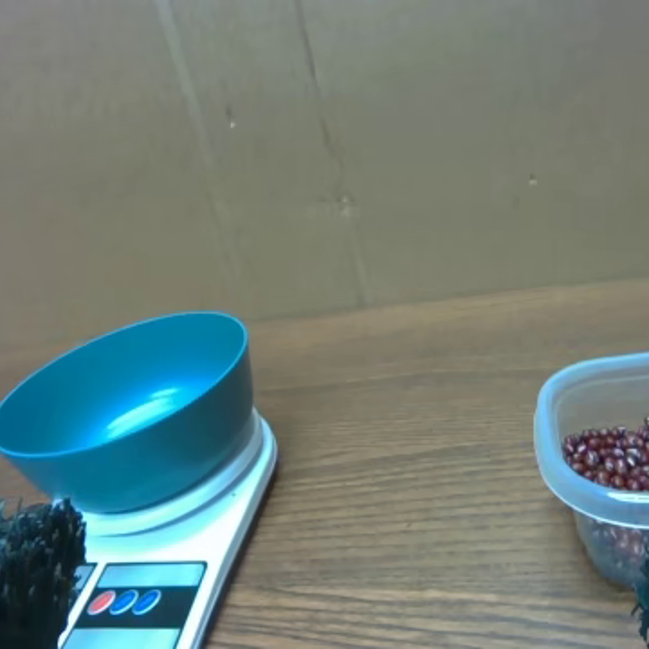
Q: Bucketing x into two bins where bin 0 is the left half, which does the blue bowl @ (125, 390) fall in, column 1 or column 0?
A: column 0
Q: Which way should the wrist camera pan, right or left, to push the white scale @ (164, 548) out of the image soonest?
A: right
Q: If someone accidentally deleted half the image and the blue bowl @ (125, 390) survived, which half went, left or right?
A: right
